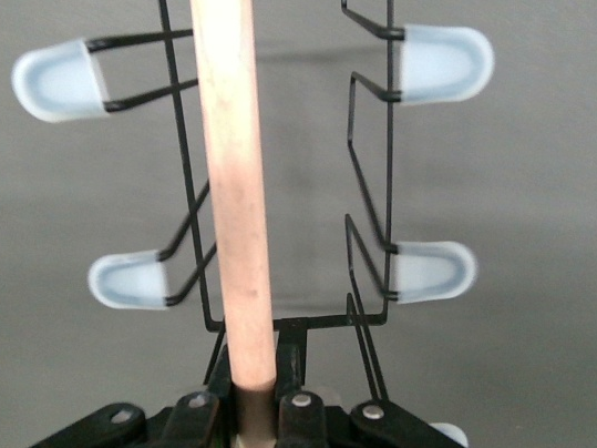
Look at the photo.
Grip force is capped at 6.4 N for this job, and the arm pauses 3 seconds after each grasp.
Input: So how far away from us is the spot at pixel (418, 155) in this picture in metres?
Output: Around 0.389 m.
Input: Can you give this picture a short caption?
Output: Gripper with wooden rod above wire rack
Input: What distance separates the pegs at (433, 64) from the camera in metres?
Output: That's 0.132 m.
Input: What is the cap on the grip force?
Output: The grip force is capped at 6.4 N.
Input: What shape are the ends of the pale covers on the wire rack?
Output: The ends of the pale covers are rounded.
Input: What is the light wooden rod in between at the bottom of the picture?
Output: The lower end of the wooden rod is between the black gripper fingers.
